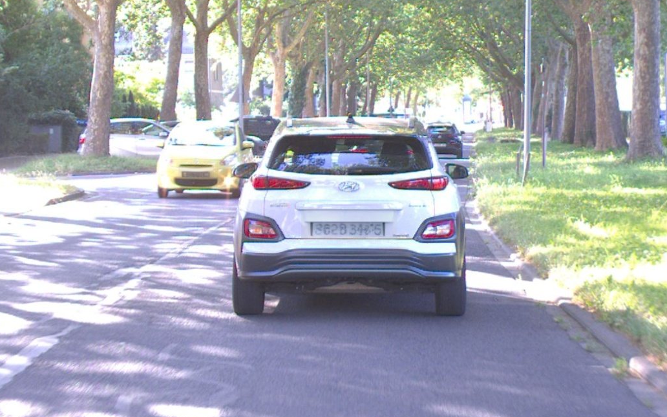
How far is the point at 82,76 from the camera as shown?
7681cm

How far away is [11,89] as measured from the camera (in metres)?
66.4

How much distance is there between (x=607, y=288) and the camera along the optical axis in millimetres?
18038

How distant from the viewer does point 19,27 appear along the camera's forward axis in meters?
76.3

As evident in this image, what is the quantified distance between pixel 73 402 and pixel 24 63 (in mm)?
65631

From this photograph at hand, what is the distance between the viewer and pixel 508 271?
22.2m

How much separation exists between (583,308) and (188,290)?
150 inches

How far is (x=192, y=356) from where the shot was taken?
14302 millimetres

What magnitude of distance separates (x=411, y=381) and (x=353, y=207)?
3.21 meters

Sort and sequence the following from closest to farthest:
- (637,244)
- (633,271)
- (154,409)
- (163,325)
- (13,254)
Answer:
(154,409) < (163,325) < (633,271) < (637,244) < (13,254)

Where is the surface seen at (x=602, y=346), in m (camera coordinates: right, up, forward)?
(1.82, -0.92, 14.97)

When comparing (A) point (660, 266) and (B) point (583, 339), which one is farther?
(A) point (660, 266)

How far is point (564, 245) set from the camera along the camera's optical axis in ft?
77.8

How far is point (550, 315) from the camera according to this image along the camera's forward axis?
17.6 m

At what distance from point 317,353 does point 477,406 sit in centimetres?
281

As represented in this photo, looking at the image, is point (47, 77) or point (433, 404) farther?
point (47, 77)

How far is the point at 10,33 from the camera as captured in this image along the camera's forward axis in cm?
7579

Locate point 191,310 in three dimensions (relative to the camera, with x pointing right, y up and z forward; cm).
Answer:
(-113, -81, 1776)

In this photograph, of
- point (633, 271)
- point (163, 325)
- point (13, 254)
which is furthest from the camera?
point (13, 254)

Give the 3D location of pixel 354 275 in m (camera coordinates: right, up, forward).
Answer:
(0.15, -0.48, 16.13)

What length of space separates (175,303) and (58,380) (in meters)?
5.34

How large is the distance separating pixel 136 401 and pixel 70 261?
11750mm
